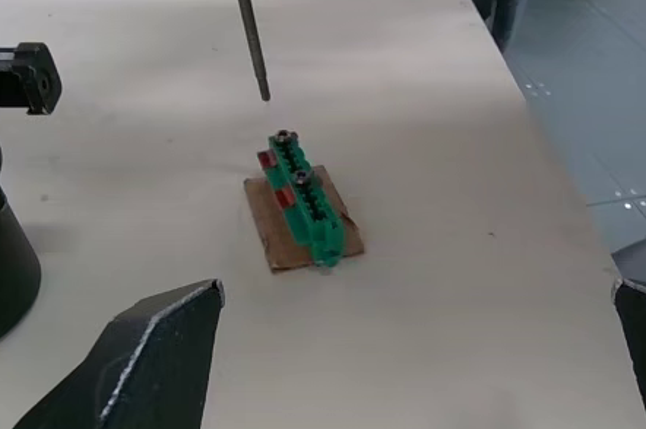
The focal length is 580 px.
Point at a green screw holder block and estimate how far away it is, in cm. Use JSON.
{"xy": [314, 226], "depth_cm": 15.9}
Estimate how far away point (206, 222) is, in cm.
17.9
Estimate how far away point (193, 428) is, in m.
0.087
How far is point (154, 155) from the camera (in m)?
0.198
